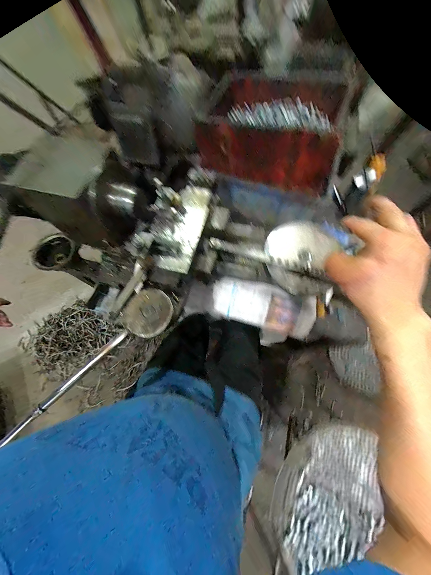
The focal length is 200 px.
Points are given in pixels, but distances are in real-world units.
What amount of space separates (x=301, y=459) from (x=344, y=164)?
106.9 cm

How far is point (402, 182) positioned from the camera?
1.184m

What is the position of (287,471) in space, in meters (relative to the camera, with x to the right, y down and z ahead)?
(0.173, 0.444, 0.477)

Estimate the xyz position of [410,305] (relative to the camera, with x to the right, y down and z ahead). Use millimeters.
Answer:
(186, 17, 188)

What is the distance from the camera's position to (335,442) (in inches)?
19.48

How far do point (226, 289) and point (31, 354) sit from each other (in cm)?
147.2

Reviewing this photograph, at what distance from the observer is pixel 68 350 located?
4.041 feet

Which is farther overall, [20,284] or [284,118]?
[20,284]

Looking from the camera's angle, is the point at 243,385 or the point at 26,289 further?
the point at 26,289

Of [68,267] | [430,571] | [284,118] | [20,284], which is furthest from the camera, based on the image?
[20,284]

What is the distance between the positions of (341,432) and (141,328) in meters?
0.558

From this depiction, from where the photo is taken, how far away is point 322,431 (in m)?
0.504

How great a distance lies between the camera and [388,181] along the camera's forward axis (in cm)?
120.2

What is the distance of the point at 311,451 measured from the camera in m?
0.491

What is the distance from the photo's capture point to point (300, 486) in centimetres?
47.1

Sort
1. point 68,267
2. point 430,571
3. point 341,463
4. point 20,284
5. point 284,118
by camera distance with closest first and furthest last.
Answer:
point 430,571, point 341,463, point 284,118, point 68,267, point 20,284

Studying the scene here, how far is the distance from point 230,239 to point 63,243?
57.7 cm

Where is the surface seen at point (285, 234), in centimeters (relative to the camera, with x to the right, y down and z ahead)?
(16.8, -12.6, 47.1)

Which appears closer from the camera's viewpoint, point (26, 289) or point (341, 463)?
point (341, 463)

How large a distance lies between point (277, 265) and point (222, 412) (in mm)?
365

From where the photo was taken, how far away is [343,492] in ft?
1.508

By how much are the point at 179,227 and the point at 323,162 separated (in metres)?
0.387

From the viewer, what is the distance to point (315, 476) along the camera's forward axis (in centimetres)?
47.7
